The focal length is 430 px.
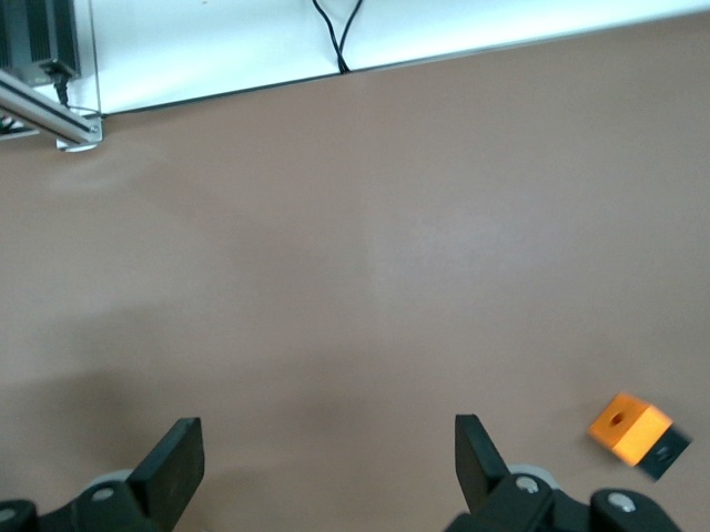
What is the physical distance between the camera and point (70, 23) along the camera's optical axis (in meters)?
0.709

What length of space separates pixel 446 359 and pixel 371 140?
351 millimetres

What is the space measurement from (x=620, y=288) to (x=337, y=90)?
0.517m

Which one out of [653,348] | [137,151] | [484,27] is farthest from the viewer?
[137,151]

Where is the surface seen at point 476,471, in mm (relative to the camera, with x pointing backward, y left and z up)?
(-122, -34, -58)

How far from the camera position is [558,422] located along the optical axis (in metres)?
0.613

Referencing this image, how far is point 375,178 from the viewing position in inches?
25.85

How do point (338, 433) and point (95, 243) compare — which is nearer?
point (338, 433)

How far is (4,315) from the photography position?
70.2 centimetres

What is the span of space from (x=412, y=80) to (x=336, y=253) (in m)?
0.291

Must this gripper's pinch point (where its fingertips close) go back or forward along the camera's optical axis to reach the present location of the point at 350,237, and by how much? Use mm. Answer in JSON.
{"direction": "forward", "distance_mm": 492}

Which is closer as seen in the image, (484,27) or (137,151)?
(484,27)

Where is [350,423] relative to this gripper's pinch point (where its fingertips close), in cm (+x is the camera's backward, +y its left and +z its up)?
(-47.7, 0.1, -17.4)

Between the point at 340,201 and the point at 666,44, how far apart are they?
1.748ft

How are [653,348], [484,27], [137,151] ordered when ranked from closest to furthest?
1. [653,348]
2. [484,27]
3. [137,151]

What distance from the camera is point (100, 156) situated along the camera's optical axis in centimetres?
70.2

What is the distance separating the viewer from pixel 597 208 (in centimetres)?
62.4

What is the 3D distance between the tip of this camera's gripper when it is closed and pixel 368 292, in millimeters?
486

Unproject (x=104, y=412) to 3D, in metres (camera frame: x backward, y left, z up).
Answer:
(-0.677, 0.403, -0.231)

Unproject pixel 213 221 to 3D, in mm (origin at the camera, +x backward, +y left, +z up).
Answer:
(-678, 228, 74)

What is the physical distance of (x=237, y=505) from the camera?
2.131 ft

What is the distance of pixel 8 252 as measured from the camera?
70.8 centimetres

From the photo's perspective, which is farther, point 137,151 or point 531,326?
point 137,151

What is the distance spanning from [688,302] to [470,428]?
641 millimetres

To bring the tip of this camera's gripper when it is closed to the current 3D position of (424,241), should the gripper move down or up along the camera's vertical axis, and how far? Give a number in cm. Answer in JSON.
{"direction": "up", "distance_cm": 10.0}

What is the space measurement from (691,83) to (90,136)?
3.054 ft

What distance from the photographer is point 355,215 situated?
2.154ft
